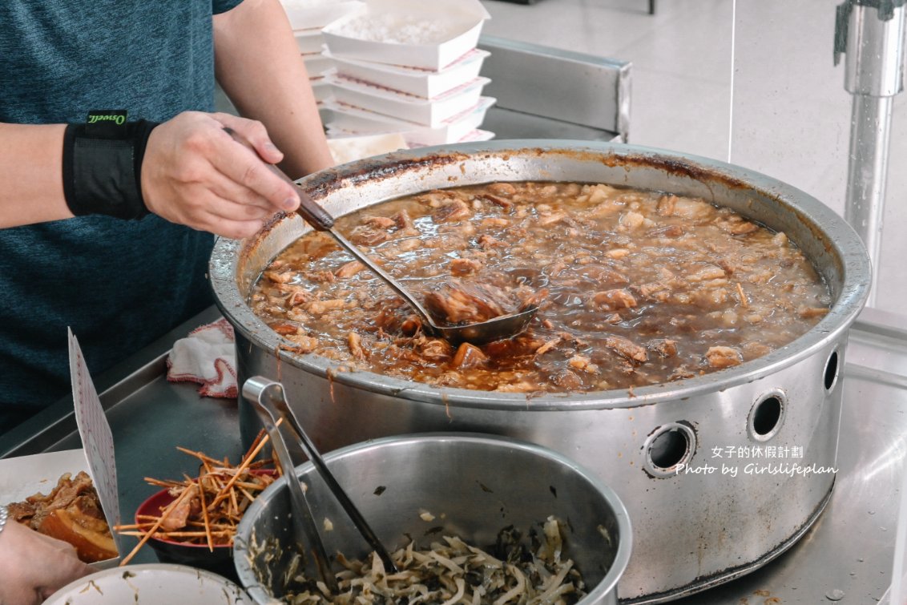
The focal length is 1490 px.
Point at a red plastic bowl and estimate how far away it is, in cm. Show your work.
Pixel: (187, 549)
Edges: (135, 510), (235, 569)
Apparent size = √((235 - 135)² + (569 - 510)²) = 116 px
True size ≈ 8.9 cm
Distance = focal length · true size / apparent size = 1490 · 8.9 / 116 = 114.3 cm
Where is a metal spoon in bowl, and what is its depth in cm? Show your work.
Pixel: (428, 321)
Edges: (224, 128), (507, 337)
Apparent size = √((507 - 224)² + (337 - 128)²) = 352 px
True size ≈ 31.4 cm
Distance = focal length · true size / apparent size = 1490 · 31.4 / 352 = 132.9 cm
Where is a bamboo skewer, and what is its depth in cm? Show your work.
Pixel: (213, 503)
Edges: (121, 562), (268, 461)
Apparent size = √((268 - 121)² + (562 - 461)²) = 178 px
True size ≈ 14.1 cm
Distance = focal length · true size / apparent size = 1490 · 14.1 / 178 = 118.0 cm
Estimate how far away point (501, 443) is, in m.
1.14
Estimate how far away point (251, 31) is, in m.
1.83
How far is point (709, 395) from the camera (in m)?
1.16
